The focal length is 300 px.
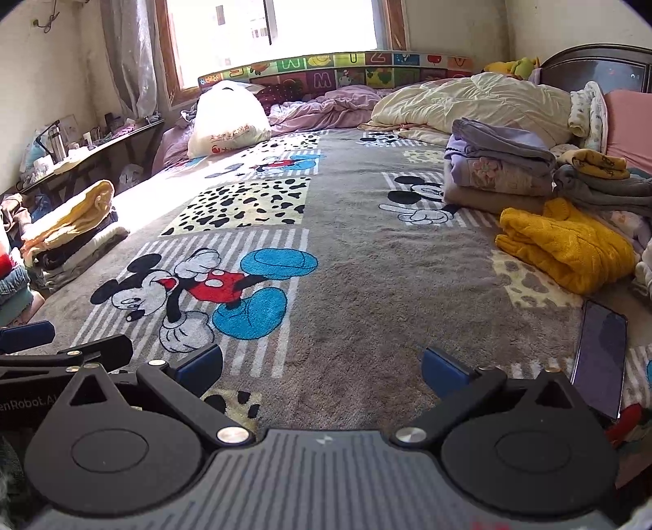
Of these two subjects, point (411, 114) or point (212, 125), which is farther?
point (212, 125)

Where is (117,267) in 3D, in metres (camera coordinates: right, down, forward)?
(-0.383, -0.015, 0.474)

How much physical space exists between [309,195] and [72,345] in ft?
1.67

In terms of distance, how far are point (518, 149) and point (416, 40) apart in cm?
150.3

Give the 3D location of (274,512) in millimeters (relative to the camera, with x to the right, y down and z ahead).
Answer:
(-8, 37, 37)

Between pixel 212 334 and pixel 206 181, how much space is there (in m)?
0.65

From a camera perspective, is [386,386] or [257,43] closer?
[386,386]

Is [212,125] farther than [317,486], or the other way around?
[212,125]

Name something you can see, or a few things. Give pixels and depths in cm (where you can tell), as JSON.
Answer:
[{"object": "crumpled yellow knit garment", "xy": [567, 248], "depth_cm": 29.1}, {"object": "dark phone", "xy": [599, 359]}, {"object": "grey cartoon-mouse blanket", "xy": [366, 253], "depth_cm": 42.3}]

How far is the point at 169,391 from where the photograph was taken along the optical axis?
0.230 feet

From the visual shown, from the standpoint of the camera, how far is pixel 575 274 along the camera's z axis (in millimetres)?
292

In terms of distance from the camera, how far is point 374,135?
1.07 metres

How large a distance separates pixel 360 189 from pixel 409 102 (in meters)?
0.69

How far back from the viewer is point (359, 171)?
28.04 inches

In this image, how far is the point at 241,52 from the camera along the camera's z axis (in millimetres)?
1468

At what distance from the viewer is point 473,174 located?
46.2cm

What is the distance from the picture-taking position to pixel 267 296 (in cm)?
36.7

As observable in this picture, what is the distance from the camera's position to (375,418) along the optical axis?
0.763ft
